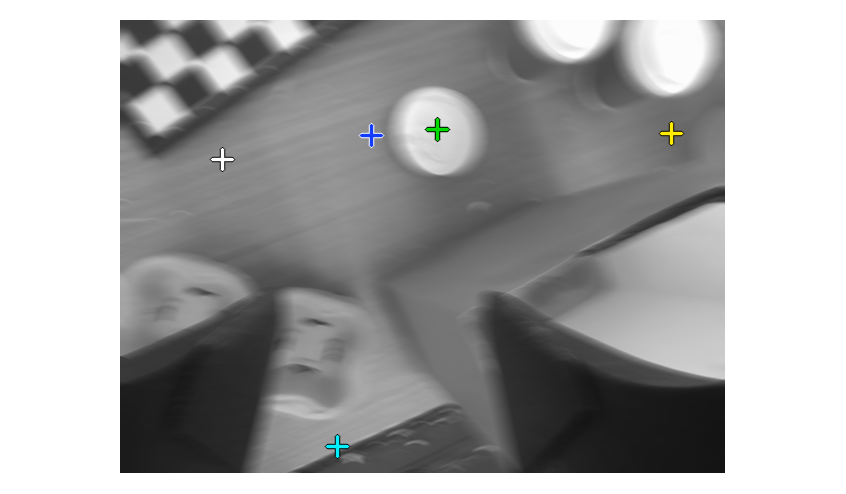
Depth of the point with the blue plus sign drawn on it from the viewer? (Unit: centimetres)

Around 43.1 cm.

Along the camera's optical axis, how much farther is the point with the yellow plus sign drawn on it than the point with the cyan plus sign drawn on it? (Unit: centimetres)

10.8 cm more distance.

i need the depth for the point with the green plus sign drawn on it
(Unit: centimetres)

It's 44.0 cm away.

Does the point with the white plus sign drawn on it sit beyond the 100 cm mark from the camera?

No.

